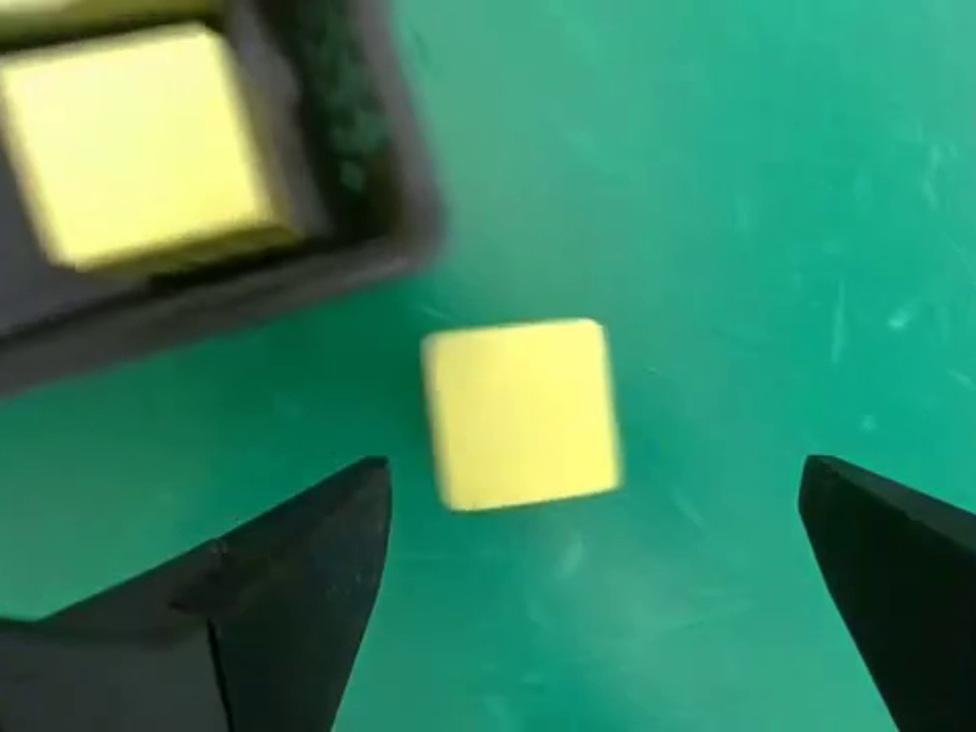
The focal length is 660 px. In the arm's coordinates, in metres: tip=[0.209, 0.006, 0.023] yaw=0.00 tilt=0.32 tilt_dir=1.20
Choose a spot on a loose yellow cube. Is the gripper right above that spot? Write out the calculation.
Loose yellow cube: at (521, 413)
Spot straight below the gripper: (599, 483)
Gap right in the picture ≈ -0.015 m
Gap up in the picture ≈ 0.013 m
Picture right, in the arm's axes = (cos(yaw), sin(yaw)) = (cos(0.00), sin(0.00)) = (1.000, 0.000)
Picture up, in the arm's axes = (-sin(yaw), cos(yaw)) = (0.000, 1.000)
Move = gap right * picture right + gap up * picture up = -0.015 * (1.000, 0.000) + 0.013 * (0.000, 1.000) = (-0.015, 0.013) m
Goal = tip + move = (0.209, 0.006) + (-0.015, 0.013) = (0.194, 0.019) m
Length of the move = sqrt((-0.015)^2 + 0.013^2) = 0.01985 m
Lined up (within 0.02 m)? 0.01985 < 0.02, so yes
